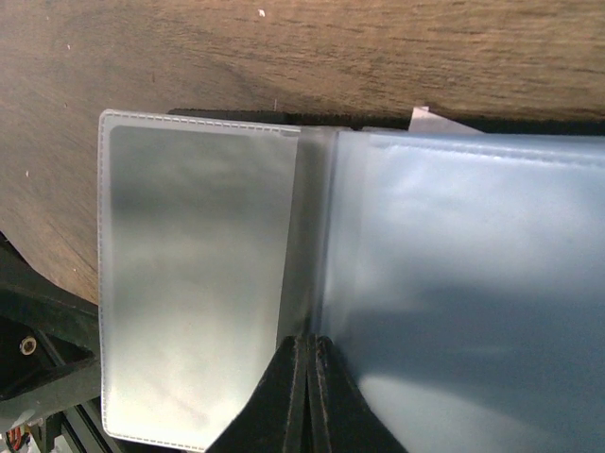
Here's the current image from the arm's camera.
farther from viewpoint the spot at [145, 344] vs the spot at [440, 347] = The spot at [145, 344].
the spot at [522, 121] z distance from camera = 6.6 centimetres.
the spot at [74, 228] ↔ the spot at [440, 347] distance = 20.5 centimetres.
